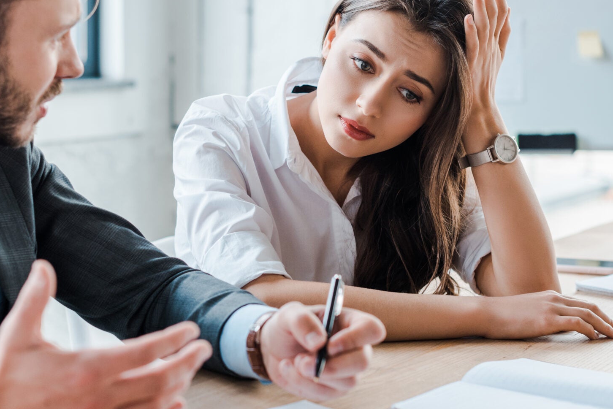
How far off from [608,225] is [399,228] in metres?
0.95

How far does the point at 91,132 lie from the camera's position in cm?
344

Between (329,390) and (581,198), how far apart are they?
3088mm

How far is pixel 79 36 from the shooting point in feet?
11.8

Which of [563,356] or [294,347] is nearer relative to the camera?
[294,347]

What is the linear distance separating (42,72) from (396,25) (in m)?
0.69

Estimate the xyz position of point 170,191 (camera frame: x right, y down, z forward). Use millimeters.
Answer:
(-546, -51, 3916)

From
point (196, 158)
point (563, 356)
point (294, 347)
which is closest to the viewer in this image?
point (294, 347)

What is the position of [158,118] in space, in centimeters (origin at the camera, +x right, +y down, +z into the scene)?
(-58, -34, 381)

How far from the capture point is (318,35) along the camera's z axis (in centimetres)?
363

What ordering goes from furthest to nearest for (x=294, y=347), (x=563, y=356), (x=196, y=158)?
(x=196, y=158) → (x=563, y=356) → (x=294, y=347)

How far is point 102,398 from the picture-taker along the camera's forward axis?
784mm

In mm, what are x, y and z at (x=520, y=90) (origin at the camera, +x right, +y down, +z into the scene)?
(653, -349, 3048)

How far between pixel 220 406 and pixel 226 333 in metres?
0.11

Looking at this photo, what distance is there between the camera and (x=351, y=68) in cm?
160

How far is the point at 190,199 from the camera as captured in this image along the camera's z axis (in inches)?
60.5

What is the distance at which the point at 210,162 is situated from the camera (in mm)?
1578

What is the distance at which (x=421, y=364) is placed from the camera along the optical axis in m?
1.25

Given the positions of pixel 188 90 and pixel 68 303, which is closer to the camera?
pixel 68 303

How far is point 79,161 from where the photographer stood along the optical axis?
3419mm

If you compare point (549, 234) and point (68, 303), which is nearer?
point (68, 303)

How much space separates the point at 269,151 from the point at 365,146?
0.18 m

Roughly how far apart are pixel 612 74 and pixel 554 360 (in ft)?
6.24
